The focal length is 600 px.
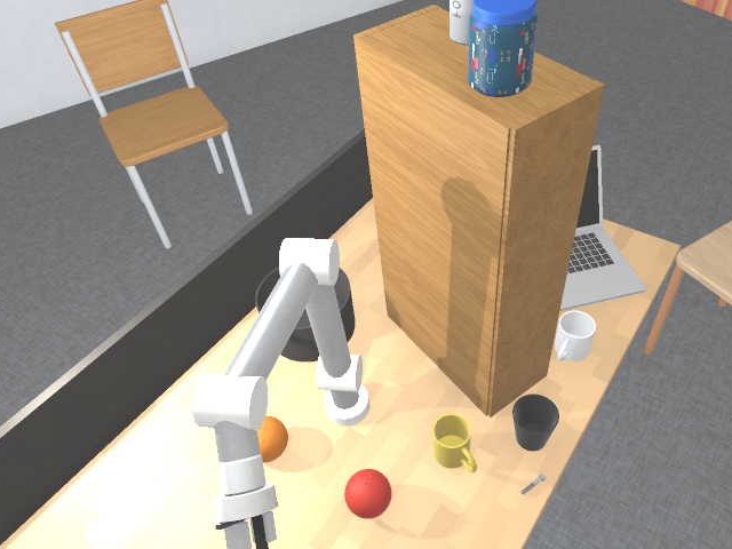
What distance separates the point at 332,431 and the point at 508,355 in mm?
377

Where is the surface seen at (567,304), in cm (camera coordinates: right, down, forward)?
(44.5, 6.7, 131.0)

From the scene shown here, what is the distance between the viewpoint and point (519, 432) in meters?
1.061

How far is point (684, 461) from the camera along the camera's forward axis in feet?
5.761

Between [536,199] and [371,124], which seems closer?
[536,199]

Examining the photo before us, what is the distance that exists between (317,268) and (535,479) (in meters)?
0.558

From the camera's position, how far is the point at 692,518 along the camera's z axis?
164.2 centimetres

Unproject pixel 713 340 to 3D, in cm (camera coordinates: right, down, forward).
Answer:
(120.8, 22.9, 203.8)

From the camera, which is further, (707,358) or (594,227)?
(707,358)

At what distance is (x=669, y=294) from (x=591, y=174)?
626 mm

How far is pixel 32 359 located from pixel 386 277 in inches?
66.16

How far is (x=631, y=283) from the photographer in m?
1.333

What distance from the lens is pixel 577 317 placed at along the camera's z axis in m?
1.225

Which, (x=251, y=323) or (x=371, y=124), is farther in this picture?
(x=251, y=323)

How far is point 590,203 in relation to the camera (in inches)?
56.83

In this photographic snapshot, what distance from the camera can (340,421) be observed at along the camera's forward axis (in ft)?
3.815

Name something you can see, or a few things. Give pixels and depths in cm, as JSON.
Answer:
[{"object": "jar", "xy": [501, 46], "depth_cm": 69.3}, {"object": "cup", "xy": [534, 420], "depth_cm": 112.2}, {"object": "mug", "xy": [578, 328], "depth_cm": 124.7}]

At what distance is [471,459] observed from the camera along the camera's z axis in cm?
103.2
